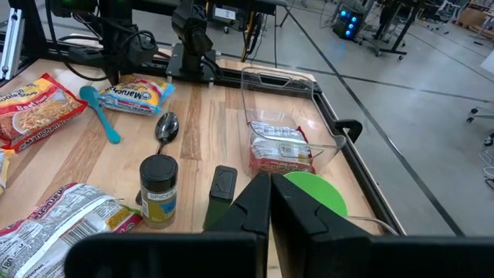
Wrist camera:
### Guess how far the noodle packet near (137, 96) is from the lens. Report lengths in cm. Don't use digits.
forty-nine centimetres

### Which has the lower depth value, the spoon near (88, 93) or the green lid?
the green lid

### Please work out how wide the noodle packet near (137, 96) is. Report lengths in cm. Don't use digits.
twelve centimetres

